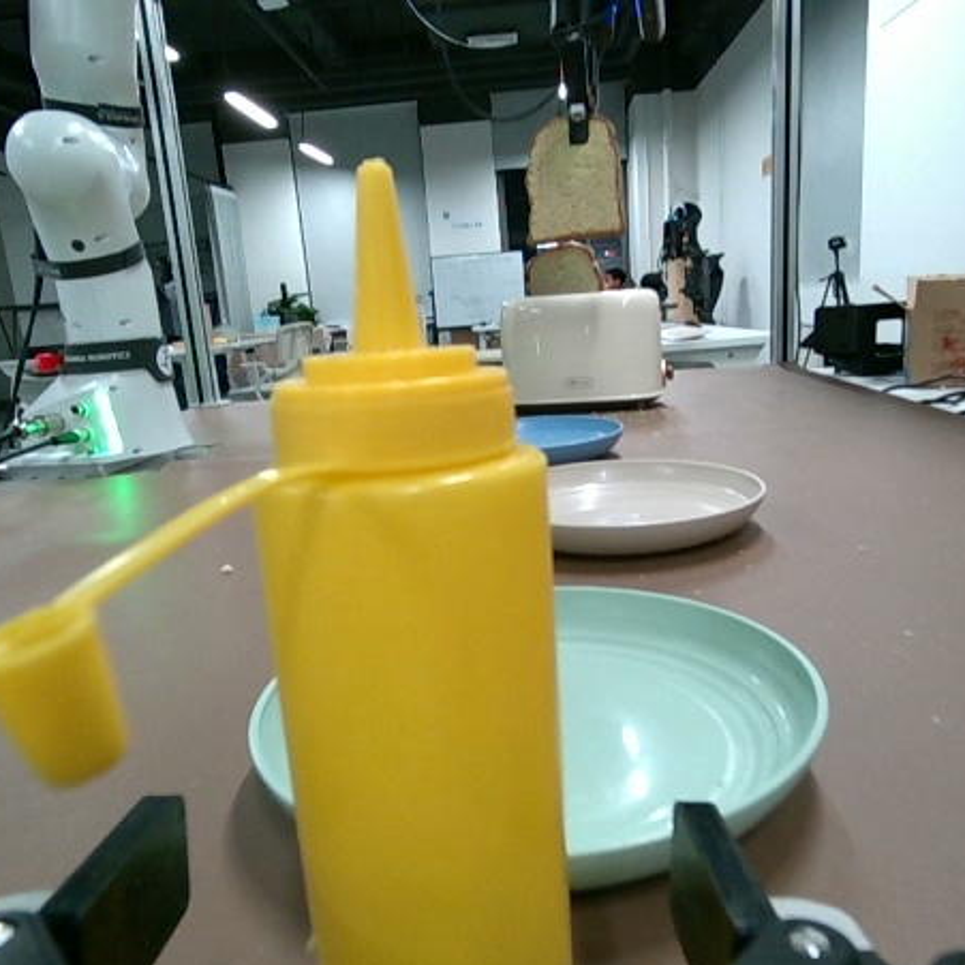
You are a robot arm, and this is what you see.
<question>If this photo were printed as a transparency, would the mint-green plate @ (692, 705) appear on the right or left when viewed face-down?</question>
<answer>left</answer>
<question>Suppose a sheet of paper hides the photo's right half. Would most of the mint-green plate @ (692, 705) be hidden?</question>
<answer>yes</answer>
